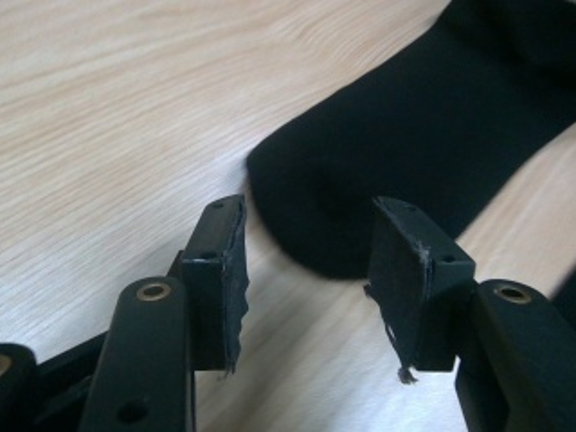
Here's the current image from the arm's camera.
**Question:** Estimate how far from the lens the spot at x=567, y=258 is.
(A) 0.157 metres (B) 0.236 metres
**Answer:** A

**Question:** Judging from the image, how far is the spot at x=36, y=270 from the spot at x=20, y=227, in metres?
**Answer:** 0.016 metres

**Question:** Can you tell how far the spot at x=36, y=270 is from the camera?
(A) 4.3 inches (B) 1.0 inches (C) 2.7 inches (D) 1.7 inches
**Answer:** A

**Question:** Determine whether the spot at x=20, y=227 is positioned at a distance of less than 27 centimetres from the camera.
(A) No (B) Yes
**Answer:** B

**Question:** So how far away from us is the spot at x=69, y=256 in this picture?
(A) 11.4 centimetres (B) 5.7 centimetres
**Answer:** A

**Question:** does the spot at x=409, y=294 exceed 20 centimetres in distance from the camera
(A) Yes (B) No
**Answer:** B

